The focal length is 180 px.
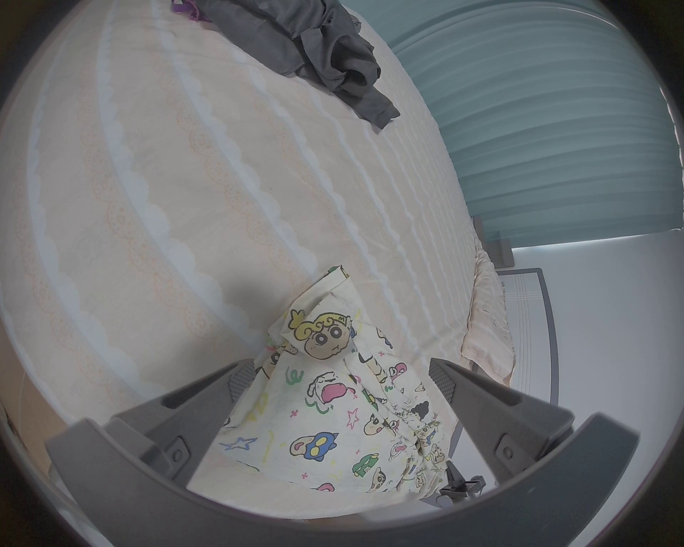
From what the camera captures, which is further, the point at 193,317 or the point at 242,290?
the point at 242,290

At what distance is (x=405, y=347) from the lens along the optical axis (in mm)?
277

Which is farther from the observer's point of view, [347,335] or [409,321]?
[409,321]

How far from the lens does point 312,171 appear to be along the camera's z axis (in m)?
0.18

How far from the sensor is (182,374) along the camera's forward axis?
0.09 metres

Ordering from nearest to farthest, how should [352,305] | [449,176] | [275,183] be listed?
[275,183] → [352,305] → [449,176]

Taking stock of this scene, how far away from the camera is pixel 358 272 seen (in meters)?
0.21

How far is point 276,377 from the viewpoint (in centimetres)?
11.8

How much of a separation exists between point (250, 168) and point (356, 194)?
0.427 feet

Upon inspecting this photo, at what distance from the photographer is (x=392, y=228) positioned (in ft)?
0.90

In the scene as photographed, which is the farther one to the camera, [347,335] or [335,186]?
[335,186]

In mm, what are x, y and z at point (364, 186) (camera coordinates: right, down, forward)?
(33, -118, 236)

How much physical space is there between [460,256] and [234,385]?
0.75 metres

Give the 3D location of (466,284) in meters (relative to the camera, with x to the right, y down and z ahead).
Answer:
(0.497, 0.043, 0.650)

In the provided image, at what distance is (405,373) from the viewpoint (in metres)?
0.24

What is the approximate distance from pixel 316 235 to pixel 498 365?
0.95 m

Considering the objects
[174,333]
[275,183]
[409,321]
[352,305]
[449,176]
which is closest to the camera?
[174,333]

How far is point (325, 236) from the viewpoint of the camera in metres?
0.18

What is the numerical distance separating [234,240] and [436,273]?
15.93 inches

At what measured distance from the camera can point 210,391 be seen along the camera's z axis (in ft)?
0.18

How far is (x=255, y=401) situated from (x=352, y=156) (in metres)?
0.28

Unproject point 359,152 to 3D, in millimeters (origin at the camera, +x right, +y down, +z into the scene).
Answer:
(28, -175, 238)

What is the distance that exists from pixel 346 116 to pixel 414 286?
0.30m
